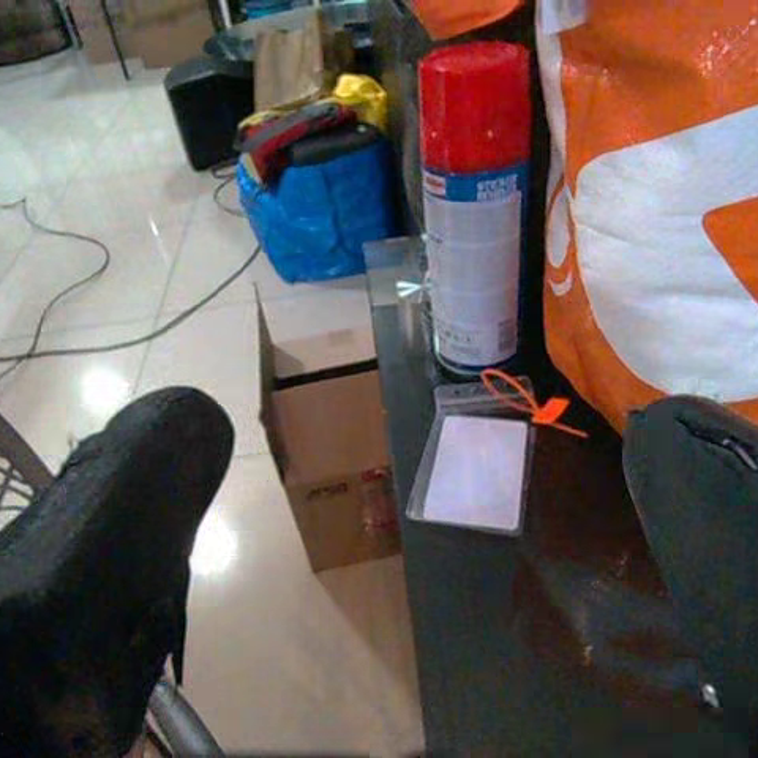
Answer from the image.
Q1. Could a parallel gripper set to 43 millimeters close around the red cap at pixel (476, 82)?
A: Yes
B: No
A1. B: No

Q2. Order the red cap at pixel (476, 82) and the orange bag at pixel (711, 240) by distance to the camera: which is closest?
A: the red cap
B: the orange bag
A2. B: the orange bag

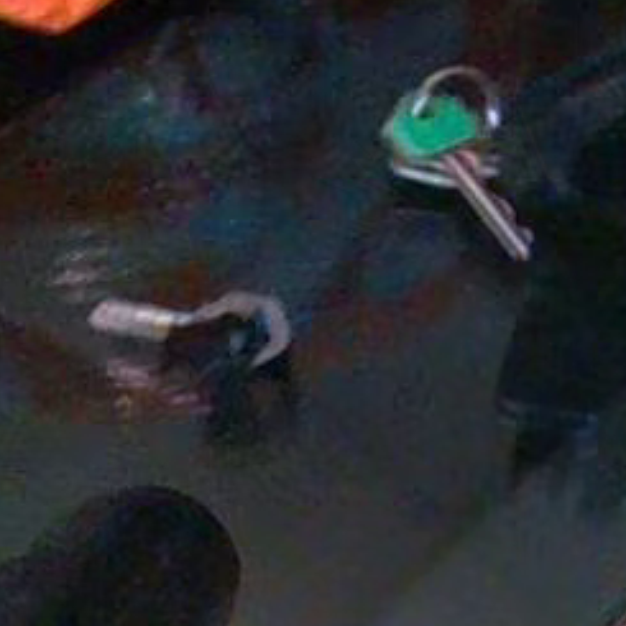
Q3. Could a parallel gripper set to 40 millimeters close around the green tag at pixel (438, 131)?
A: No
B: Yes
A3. B: Yes

